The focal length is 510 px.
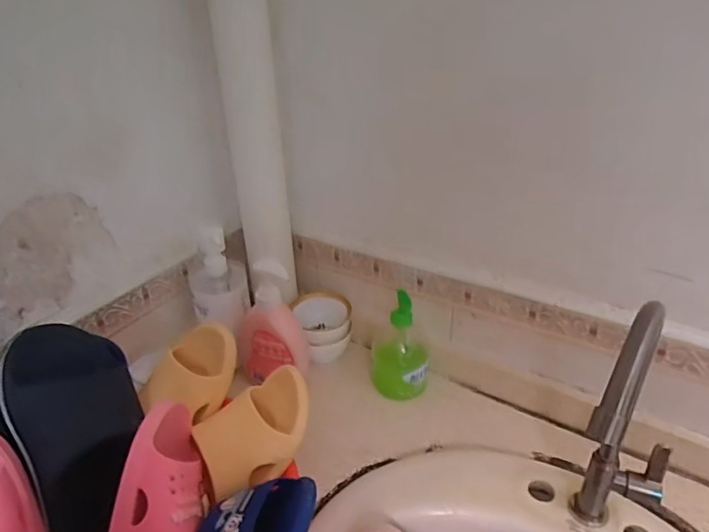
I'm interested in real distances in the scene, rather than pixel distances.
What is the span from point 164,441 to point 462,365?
44.9 cm

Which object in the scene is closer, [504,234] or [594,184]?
[594,184]

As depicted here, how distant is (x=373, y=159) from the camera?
71.2cm

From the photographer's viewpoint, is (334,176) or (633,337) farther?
(334,176)

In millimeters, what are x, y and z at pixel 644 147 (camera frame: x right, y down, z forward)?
(323, -132, 571)

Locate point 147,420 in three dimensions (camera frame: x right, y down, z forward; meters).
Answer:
(-0.186, 0.139, 0.461)

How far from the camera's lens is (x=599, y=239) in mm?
609

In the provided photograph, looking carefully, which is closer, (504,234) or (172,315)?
(504,234)

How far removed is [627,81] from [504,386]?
420 millimetres

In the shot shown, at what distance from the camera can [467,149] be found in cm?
65.5

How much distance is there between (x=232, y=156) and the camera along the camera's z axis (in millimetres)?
733

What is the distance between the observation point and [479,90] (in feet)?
2.07

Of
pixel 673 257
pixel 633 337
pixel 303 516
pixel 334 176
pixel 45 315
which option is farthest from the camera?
pixel 334 176

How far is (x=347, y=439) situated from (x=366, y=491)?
8.2 cm

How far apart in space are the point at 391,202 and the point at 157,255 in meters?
0.35

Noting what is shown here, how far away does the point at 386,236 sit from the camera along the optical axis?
2.455ft

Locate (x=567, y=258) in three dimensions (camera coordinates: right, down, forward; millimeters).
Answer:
(263, -9, 632)

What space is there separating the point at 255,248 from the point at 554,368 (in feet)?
1.53

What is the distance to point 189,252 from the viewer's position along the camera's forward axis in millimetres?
783

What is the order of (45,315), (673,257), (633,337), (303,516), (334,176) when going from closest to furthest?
1. (633,337)
2. (303,516)
3. (673,257)
4. (45,315)
5. (334,176)

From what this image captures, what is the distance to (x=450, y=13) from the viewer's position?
65.2 centimetres

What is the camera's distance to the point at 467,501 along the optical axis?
1.919 ft

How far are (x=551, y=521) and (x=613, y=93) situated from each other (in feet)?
1.59
